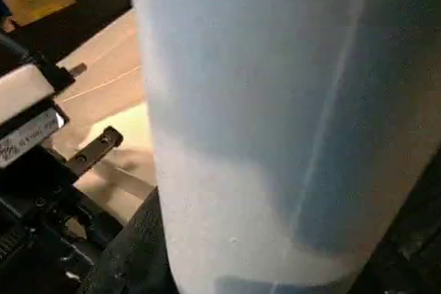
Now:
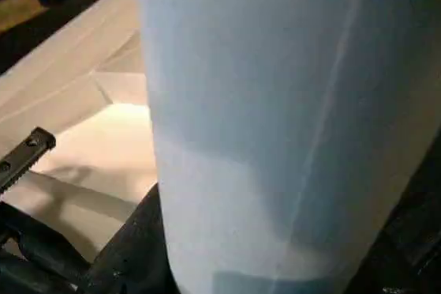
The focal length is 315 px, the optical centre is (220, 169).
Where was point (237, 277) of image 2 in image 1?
moved
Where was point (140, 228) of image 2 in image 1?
on the gripper
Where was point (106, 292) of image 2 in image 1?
on the gripper
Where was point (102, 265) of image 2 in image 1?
on the gripper
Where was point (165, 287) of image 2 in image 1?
on the gripper
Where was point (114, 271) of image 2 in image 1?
on the gripper
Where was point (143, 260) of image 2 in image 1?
on the gripper
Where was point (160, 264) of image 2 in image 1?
on the gripper
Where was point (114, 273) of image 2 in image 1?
on the gripper
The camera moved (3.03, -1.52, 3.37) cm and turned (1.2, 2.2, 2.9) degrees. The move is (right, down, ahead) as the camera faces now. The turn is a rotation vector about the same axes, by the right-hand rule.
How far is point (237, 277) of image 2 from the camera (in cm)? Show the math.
Match in image 1: it moved, so can't triangulate
Depth ~ 6.0 cm
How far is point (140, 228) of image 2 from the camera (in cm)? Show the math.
Match in image 1: it moves with the camera, so can't triangulate
Depth ~ 7.7 cm
